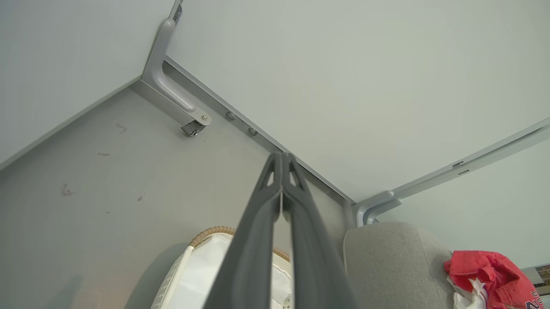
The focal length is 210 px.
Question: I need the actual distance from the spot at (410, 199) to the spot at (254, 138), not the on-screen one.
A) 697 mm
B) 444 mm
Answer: A)

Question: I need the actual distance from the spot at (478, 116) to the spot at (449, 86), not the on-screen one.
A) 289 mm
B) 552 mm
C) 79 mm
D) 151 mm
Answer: D)

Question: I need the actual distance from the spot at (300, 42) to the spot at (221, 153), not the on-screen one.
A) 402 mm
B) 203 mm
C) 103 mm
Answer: A)

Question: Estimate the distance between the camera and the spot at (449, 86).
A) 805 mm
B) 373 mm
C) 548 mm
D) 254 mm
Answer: C)

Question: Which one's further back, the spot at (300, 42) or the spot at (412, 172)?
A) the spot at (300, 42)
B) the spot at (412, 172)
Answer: B)

